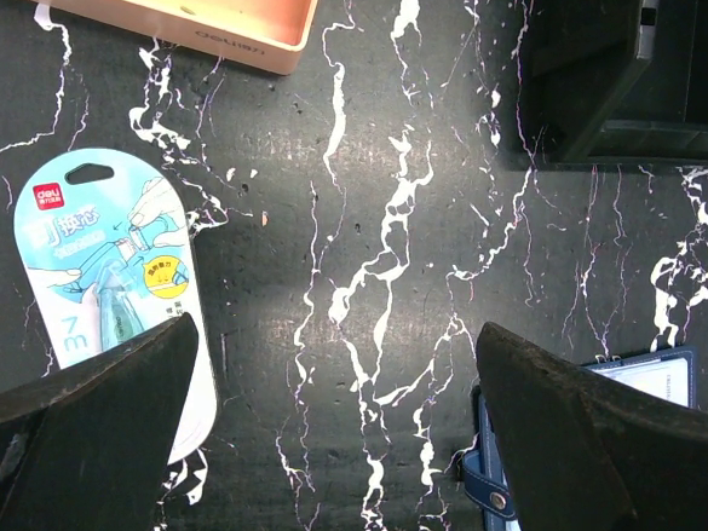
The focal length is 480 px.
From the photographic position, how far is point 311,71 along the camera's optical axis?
246 millimetres

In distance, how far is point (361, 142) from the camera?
25.7cm

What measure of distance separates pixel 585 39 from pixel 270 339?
0.723 ft

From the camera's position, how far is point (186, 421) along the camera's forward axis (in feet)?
0.823

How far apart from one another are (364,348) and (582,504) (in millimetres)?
193

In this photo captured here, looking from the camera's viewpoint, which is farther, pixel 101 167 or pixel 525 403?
pixel 101 167

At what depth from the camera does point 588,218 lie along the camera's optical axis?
296 mm

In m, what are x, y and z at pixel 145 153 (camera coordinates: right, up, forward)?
(-0.104, 0.056, 0.233)

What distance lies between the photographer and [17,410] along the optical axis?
0.073 metres

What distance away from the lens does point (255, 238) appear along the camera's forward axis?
0.825 feet

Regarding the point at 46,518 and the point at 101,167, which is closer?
the point at 46,518

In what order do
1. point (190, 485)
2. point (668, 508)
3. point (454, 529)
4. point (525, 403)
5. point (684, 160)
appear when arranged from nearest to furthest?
point (668, 508) < point (525, 403) < point (190, 485) < point (684, 160) < point (454, 529)

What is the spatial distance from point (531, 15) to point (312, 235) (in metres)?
0.176

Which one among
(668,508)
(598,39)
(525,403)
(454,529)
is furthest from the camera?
(454,529)

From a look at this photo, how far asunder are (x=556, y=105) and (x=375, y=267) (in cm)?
13.3

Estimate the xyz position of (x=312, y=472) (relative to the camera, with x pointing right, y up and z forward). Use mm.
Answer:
(-24, -122, 277)

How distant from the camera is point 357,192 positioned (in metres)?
0.261

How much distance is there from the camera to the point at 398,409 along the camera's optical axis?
28.4cm

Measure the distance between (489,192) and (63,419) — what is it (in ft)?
0.812

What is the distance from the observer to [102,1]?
0.195 metres

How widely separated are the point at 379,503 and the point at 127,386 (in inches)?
9.18

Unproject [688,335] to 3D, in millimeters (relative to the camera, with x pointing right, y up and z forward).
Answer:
(227, -48, 326)
